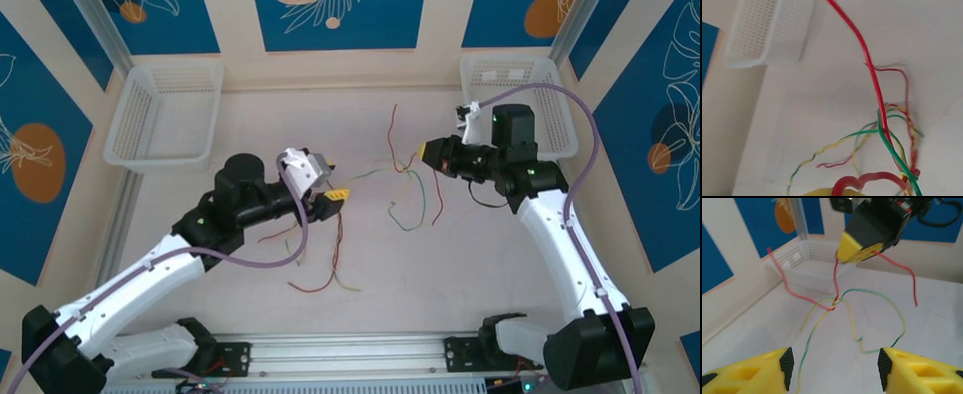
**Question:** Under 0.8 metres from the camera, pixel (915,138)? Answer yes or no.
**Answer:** Yes.

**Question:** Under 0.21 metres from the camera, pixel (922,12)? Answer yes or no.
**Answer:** No.

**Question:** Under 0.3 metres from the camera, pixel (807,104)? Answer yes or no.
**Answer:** No.

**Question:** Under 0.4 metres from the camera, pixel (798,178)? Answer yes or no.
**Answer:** No.

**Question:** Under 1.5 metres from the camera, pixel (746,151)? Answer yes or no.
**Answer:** Yes.

